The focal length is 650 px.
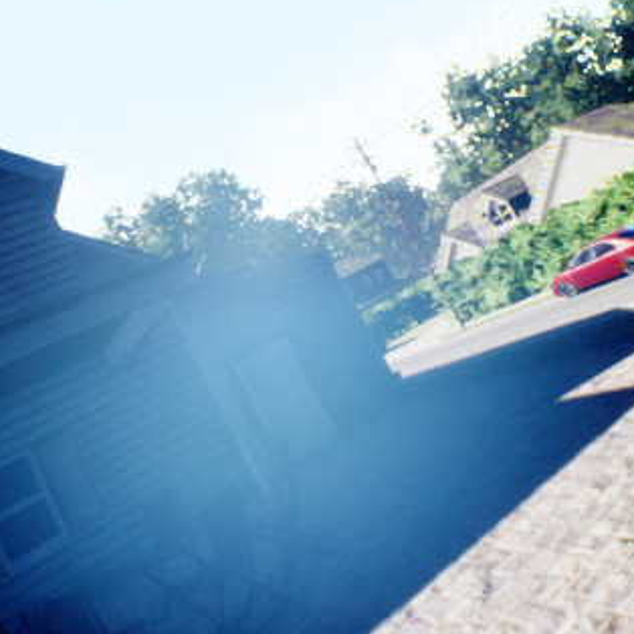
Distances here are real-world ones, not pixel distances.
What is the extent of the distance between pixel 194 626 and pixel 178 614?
72cm

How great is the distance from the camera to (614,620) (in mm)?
3496

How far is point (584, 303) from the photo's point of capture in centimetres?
2396

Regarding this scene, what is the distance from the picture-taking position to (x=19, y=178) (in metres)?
11.6

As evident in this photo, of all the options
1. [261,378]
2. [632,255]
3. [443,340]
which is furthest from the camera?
[443,340]

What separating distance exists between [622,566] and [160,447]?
29.4ft

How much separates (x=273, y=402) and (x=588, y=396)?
656 centimetres

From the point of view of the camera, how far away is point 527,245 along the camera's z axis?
34.2m

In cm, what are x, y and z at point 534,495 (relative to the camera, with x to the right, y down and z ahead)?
(169, 140, 548)

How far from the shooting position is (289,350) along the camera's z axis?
12.6 m

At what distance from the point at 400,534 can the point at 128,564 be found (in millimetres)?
6481

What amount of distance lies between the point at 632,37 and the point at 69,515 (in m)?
88.0

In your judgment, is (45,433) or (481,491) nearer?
(481,491)

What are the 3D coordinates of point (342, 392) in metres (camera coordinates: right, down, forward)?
(0.45, 1.51, 13.54)

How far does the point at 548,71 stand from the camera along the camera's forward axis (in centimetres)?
7993

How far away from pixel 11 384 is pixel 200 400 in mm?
3503

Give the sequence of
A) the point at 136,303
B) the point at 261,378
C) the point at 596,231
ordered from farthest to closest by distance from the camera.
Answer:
the point at 596,231
the point at 261,378
the point at 136,303

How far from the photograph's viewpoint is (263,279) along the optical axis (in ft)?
44.0

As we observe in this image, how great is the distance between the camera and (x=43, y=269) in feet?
37.4

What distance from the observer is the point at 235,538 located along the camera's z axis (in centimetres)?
566

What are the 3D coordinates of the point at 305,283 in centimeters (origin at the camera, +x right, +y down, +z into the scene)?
(-30, -74, 1385)

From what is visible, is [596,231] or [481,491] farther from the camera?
[596,231]

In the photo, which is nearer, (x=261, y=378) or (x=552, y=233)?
(x=261, y=378)
